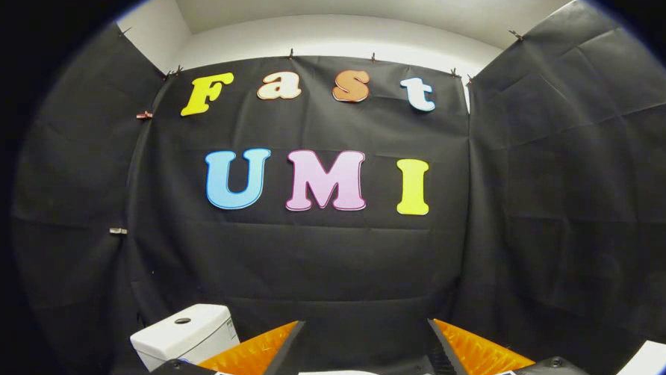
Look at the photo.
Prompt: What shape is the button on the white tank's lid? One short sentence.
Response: It is oval.

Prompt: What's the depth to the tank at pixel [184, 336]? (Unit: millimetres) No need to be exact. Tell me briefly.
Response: 356 millimetres or so.

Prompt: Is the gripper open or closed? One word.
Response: Open

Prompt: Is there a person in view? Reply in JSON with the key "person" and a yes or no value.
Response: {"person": "no"}

